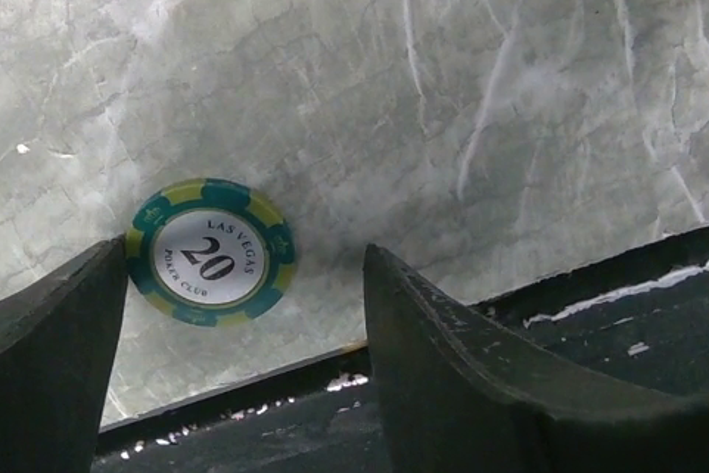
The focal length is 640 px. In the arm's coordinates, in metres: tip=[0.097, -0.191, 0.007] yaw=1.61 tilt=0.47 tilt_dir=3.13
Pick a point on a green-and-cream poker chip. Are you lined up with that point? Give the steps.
Green-and-cream poker chip: at (212, 254)
Spot straight below the gripper: (243, 254)
Gap right in the image ≈ -0.007 m
Gap up in the image ≈ 0.000 m
Image right, in the arm's axes = (cos(yaw), sin(yaw)) = (cos(1.61), sin(1.61)) = (-0.039, 0.999)
Image up, in the arm's axes = (-sin(yaw), cos(yaw)) = (-0.999, -0.039)
Move = gap right × image right + gap up × image up = -0.007 × (-0.039, 0.999) + 0.000 × (-0.999, -0.039) = (0.000, -0.007) m
Goal = tip + move = (0.097, -0.191) + (0.000, -0.007) = (0.097, -0.198) m
Distance to move = √(0.000² + (-0.007)²) = 0.007 m
Lined up (within 0.02 m)? 0.007 < 0.02, so yes
